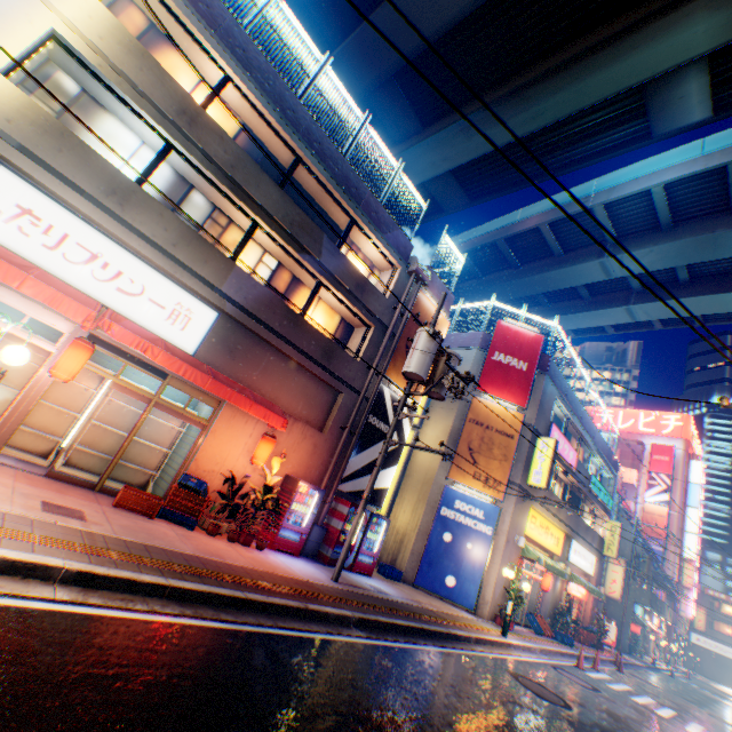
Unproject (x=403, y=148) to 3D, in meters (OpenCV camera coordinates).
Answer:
(2.60, -15.24, 25.59)

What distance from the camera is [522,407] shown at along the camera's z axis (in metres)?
18.3

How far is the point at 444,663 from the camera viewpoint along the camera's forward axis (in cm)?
791

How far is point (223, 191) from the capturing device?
415 inches

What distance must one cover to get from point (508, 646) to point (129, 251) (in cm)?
1678

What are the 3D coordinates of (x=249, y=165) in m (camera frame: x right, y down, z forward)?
(-3.45, -5.97, 10.88)

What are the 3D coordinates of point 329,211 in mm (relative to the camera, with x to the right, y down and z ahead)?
(-1384, -5951, 14055)

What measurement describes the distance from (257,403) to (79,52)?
29.3 ft

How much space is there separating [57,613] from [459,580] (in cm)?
1504

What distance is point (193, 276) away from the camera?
32.3 feet

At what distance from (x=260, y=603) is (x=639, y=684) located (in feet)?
71.9

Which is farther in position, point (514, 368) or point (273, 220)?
point (514, 368)

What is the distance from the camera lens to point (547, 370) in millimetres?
19250

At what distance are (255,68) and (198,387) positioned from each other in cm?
968

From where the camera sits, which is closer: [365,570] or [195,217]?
[195,217]

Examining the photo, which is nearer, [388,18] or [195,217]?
[195,217]

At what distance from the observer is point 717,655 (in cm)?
5747

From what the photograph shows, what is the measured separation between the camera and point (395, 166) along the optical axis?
50.2 feet

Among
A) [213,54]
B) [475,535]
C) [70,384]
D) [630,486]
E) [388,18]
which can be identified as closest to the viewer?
[70,384]

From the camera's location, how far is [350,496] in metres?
13.7

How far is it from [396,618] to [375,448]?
238 inches

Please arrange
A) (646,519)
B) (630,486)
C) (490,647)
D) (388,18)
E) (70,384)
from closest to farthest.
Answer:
1. (70,384)
2. (490,647)
3. (388,18)
4. (646,519)
5. (630,486)

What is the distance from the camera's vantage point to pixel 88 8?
8266 millimetres
